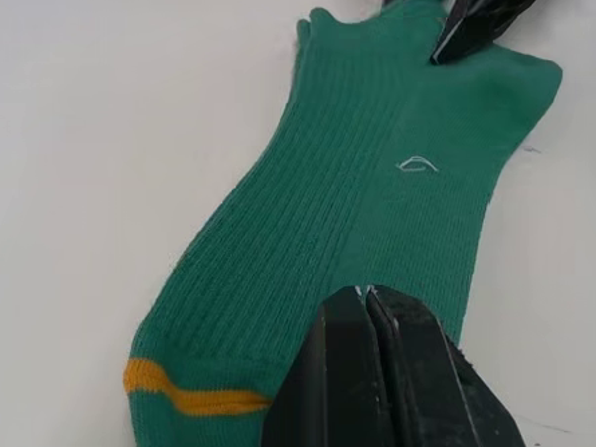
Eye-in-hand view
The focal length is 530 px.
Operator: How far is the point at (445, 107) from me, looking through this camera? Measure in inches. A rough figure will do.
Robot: Close to 7 inches.
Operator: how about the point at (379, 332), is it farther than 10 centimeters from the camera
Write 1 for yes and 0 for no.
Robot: 0
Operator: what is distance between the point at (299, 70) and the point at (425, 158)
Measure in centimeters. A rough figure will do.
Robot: That's roughly 6 centimeters.
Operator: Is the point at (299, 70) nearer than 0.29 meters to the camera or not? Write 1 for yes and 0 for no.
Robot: 1
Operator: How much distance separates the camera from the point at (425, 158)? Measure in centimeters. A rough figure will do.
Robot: It's 16 centimeters away.
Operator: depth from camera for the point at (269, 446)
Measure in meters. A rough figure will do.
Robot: Depth: 0.06 meters.
